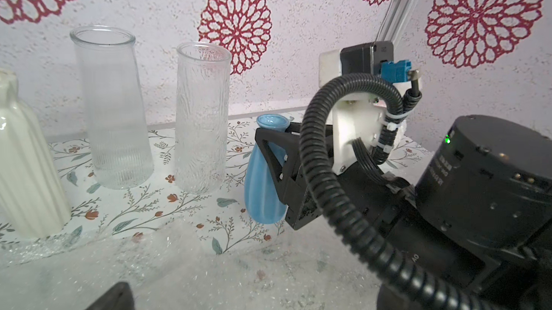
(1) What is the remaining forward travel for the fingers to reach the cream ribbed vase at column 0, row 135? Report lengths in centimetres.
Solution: 13.8 cm.
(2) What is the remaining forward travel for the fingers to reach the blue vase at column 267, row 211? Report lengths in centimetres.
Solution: 18.2 cm.
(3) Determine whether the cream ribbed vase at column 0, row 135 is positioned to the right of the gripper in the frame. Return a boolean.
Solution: False
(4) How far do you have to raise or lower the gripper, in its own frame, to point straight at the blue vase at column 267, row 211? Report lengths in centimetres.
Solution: Down by 11.1 cm.
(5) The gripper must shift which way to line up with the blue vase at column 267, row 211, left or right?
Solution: Right.
